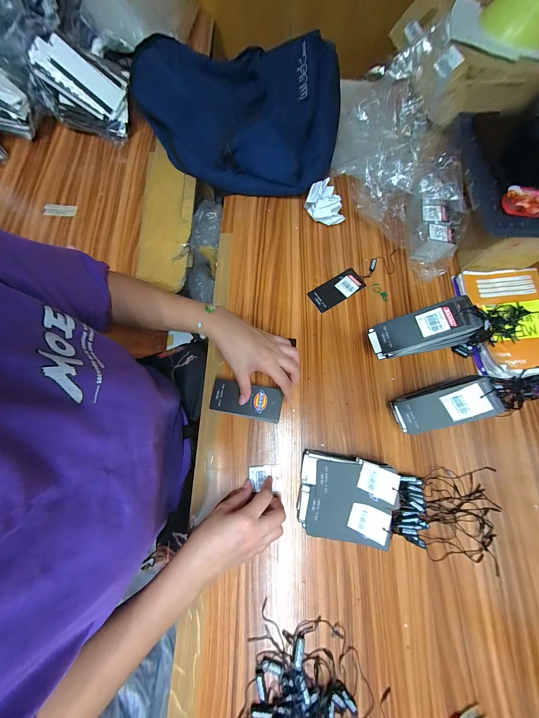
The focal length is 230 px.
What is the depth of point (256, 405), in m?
0.368
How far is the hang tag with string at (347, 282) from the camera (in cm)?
44.7
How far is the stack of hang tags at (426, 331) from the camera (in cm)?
36.6
